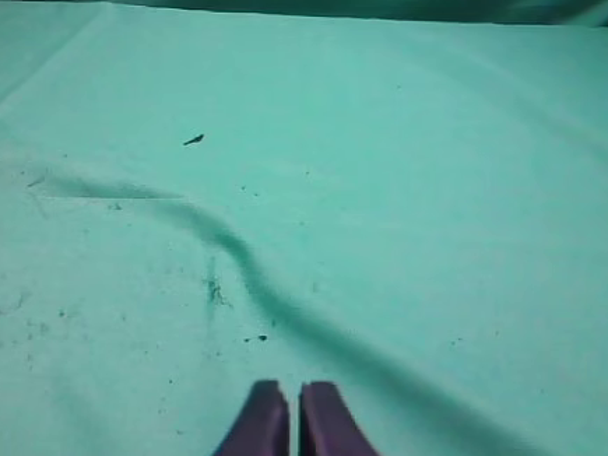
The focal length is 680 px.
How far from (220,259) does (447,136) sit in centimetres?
20.2

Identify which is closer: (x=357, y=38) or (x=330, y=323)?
(x=330, y=323)

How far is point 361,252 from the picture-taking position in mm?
376

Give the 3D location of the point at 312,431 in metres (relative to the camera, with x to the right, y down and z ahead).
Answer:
(0.001, 0.028, 0.096)

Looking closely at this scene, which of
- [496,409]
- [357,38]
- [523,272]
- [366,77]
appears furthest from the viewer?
[357,38]

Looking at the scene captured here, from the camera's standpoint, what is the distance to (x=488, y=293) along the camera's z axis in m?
0.350

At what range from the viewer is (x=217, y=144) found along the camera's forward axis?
1.555 feet

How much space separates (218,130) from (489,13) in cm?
34.9

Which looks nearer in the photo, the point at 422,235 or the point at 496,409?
the point at 496,409

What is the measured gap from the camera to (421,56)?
0.599 m

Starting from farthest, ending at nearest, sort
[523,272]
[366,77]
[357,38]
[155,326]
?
[357,38], [366,77], [523,272], [155,326]

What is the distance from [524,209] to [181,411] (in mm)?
236

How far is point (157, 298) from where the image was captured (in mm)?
345

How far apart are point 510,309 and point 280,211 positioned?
144mm

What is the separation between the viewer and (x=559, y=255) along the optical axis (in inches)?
14.77

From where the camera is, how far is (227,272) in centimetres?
36.2

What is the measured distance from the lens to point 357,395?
11.68 inches

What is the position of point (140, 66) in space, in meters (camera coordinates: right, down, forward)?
(-0.139, -0.138, 0.583)

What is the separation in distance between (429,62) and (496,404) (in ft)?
1.205

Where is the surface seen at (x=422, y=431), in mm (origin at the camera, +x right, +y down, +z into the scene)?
(48, 83, 281)

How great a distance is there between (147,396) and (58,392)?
0.039 metres

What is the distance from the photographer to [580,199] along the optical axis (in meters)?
0.419

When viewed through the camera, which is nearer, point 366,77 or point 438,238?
point 438,238
